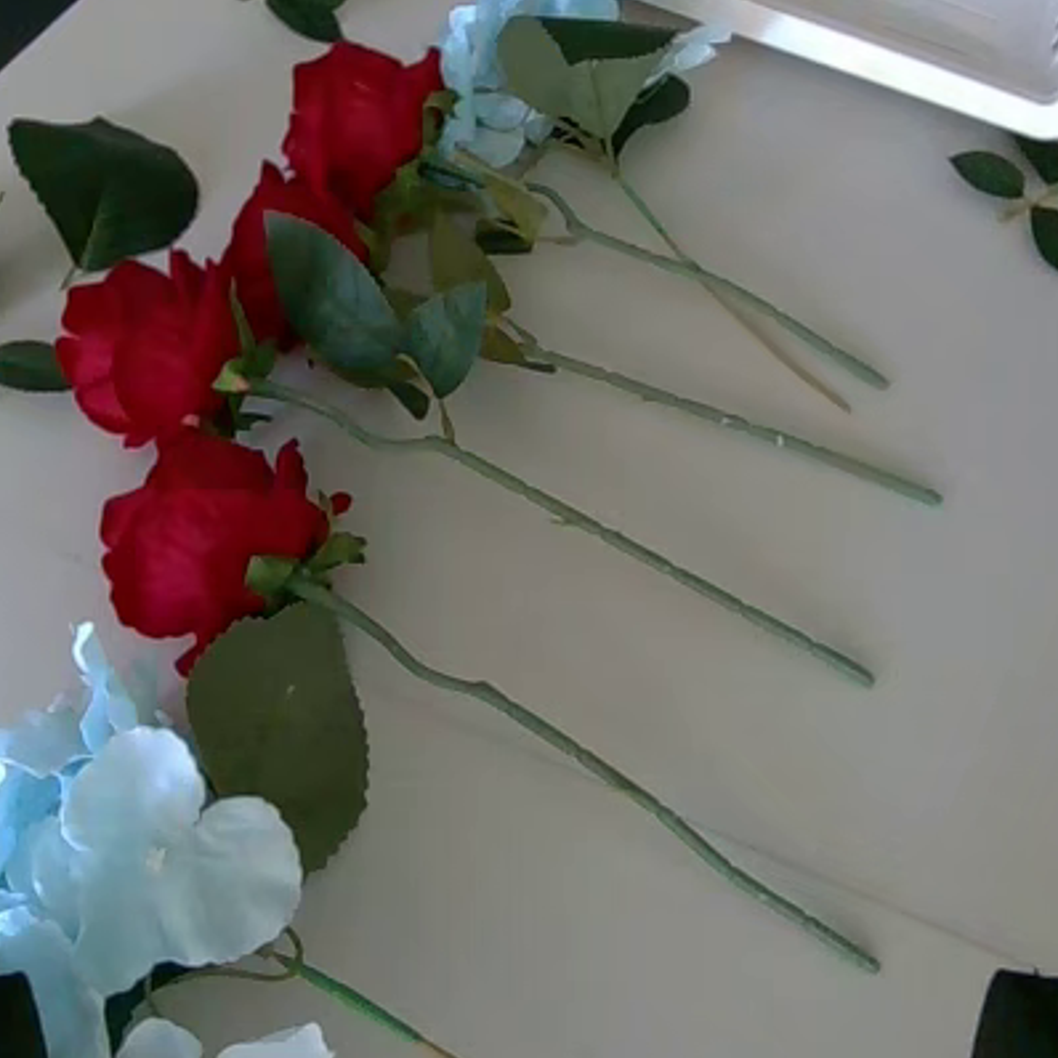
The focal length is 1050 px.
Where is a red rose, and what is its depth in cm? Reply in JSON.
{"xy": [134, 349], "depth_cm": 38.6}
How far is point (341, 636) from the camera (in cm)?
41.1
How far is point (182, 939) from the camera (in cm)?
25.5
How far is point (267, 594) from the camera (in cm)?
36.6
